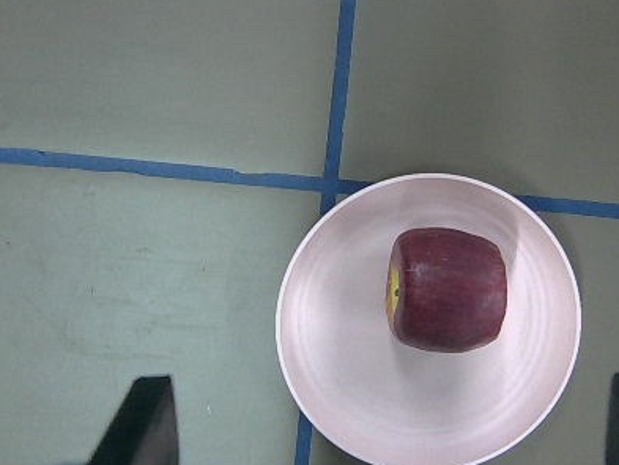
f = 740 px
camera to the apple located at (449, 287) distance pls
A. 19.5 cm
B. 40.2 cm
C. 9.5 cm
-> B. 40.2 cm
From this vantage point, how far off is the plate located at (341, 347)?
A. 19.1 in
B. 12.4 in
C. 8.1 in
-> A. 19.1 in
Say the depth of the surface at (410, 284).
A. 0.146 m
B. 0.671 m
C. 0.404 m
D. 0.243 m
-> C. 0.404 m
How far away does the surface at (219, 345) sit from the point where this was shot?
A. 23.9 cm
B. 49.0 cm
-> B. 49.0 cm
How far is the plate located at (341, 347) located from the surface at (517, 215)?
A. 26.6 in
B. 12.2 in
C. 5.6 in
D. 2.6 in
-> C. 5.6 in
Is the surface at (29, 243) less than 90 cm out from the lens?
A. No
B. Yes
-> B. Yes
